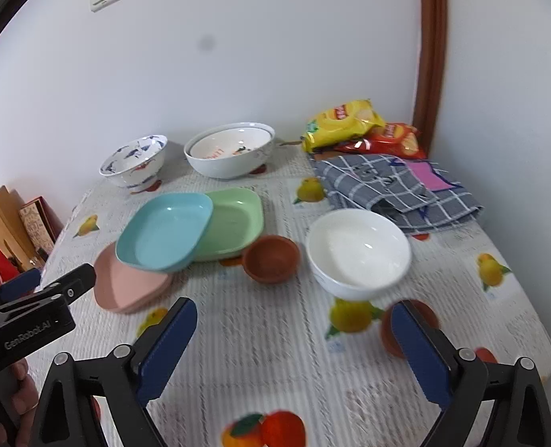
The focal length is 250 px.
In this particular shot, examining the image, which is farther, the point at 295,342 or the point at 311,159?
the point at 311,159

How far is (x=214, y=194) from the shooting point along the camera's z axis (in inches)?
16.33

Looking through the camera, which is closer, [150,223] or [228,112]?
[150,223]

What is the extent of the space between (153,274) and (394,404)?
0.347 meters

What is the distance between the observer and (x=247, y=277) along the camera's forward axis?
0.317m

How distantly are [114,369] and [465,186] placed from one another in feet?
2.303

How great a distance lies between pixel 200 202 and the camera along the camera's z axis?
350 millimetres

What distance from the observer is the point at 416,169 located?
0.404 meters

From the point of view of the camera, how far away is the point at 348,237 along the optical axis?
309mm

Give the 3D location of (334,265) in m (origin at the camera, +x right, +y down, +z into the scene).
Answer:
(0.074, 0.053, 0.303)

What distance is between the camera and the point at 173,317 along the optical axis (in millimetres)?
92

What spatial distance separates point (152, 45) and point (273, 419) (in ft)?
2.362

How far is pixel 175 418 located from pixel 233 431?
0.064 meters

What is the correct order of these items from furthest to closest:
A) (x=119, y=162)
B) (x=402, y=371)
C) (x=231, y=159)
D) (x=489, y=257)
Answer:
1. (x=119, y=162)
2. (x=231, y=159)
3. (x=489, y=257)
4. (x=402, y=371)

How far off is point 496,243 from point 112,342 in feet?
2.457

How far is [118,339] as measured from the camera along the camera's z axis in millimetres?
250

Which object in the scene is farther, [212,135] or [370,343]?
[212,135]

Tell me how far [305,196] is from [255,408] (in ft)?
1.118

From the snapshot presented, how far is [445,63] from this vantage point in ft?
1.408

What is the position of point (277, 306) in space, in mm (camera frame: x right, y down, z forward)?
(2, 99, 281)

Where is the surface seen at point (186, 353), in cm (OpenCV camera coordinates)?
(-10.5, 14.7, 24.1)

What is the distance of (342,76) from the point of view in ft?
1.728

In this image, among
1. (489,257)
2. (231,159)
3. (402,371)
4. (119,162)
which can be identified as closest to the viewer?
(402,371)
